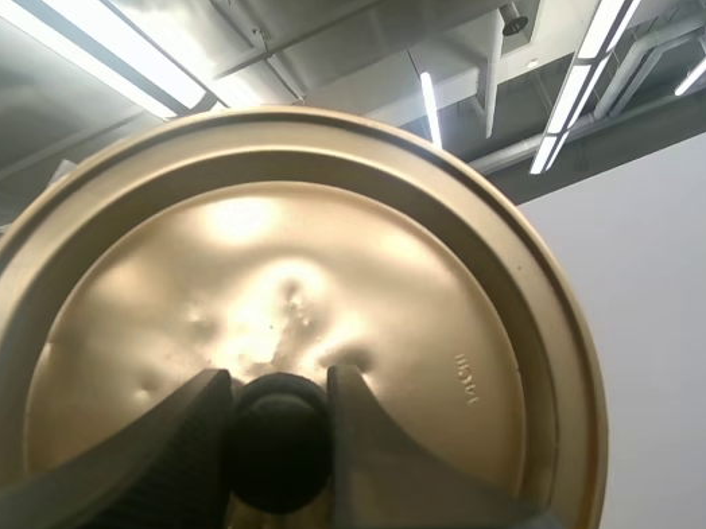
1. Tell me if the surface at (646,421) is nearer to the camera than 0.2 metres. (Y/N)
N
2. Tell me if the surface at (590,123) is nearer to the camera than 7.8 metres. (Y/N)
Y
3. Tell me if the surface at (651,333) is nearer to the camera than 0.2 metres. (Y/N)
N
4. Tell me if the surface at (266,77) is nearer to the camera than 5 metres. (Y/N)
Y
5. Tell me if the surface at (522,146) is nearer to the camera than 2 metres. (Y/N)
N
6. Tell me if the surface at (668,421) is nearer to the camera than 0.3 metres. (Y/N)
N
